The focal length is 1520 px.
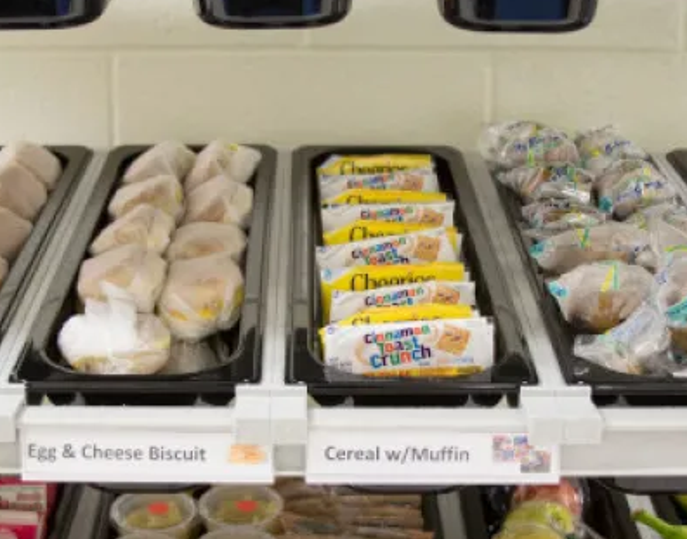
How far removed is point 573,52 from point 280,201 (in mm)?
645

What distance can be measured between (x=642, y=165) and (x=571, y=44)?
1.42 feet

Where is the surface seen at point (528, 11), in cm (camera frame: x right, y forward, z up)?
(19, 161, 27)

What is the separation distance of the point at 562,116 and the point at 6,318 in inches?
44.1

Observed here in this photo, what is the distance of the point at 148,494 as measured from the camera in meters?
2.13

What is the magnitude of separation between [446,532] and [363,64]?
78cm

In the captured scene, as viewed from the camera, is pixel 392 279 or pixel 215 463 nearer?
pixel 215 463

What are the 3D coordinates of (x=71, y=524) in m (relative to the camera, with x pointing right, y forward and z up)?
(-0.37, 2.09, -0.35)

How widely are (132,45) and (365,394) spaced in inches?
43.2

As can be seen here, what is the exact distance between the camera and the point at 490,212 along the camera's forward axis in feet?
6.54

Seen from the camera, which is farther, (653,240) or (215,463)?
(653,240)

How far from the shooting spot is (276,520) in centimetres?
206

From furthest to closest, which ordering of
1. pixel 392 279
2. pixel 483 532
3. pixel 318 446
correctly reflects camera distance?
pixel 483 532 → pixel 392 279 → pixel 318 446

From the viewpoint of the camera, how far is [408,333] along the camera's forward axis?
1545 mm

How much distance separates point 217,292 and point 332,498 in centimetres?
54

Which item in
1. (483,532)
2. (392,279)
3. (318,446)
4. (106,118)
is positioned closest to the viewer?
(318,446)

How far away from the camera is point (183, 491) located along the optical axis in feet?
6.98

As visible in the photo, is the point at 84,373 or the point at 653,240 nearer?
the point at 84,373

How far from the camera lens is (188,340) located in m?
1.67

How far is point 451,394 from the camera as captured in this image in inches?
58.9

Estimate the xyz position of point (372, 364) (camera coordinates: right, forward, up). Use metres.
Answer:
(0.03, 1.54, -0.10)

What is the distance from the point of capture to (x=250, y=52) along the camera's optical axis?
95.2 inches

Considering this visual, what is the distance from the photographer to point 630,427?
4.76 ft
